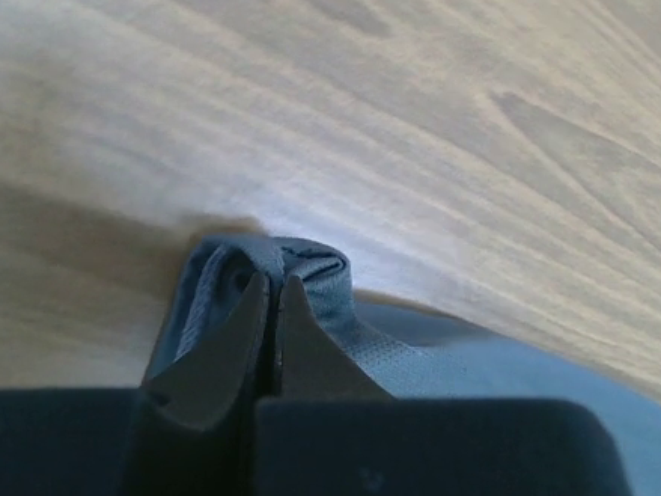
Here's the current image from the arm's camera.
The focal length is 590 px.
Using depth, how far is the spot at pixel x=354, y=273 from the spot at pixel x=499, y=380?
8.0cm
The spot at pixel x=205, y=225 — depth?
16.9cm
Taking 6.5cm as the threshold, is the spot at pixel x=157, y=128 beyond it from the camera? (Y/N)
Y
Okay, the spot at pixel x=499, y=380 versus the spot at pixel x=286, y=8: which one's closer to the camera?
the spot at pixel x=286, y=8
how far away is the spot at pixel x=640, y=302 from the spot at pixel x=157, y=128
23.4cm
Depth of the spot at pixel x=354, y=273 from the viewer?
19.7cm
